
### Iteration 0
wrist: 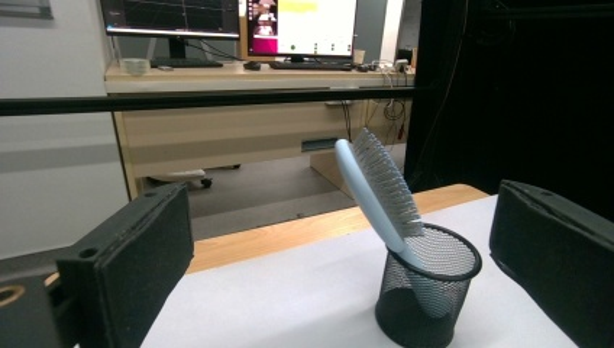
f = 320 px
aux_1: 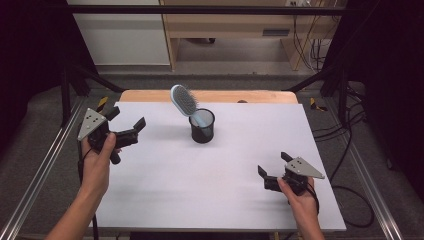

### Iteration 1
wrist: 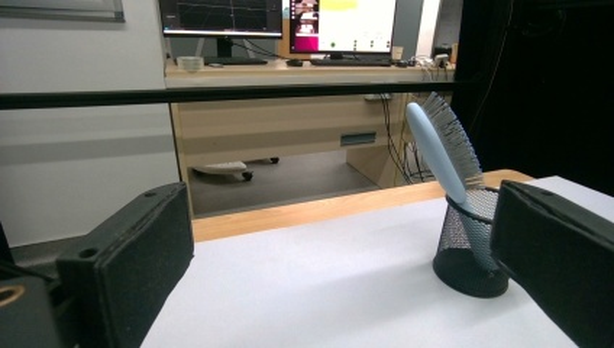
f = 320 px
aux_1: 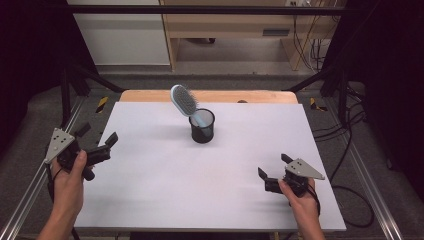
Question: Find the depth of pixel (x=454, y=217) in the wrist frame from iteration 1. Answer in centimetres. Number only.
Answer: 33.8

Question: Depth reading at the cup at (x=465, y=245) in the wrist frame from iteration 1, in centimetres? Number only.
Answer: 33.3

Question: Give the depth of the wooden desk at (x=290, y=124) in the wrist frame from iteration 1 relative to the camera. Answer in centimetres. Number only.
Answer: 152.5

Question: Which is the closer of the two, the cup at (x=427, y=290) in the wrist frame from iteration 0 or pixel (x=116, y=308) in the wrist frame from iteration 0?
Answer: pixel (x=116, y=308) in the wrist frame from iteration 0

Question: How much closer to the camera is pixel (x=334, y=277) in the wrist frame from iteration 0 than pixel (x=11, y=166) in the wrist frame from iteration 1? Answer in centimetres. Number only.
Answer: 75.4

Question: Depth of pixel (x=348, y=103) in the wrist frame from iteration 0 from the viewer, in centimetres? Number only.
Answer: 161.7

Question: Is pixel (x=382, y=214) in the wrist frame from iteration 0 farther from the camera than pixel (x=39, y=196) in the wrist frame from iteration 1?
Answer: No

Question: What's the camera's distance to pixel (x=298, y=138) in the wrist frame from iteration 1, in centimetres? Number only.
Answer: 157.6

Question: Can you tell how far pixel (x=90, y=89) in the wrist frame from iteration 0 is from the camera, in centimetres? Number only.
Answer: 109.9

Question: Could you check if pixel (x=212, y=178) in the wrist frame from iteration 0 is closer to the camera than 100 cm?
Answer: No

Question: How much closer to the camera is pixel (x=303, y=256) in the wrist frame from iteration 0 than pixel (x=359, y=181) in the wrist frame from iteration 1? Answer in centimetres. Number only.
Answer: 162.9

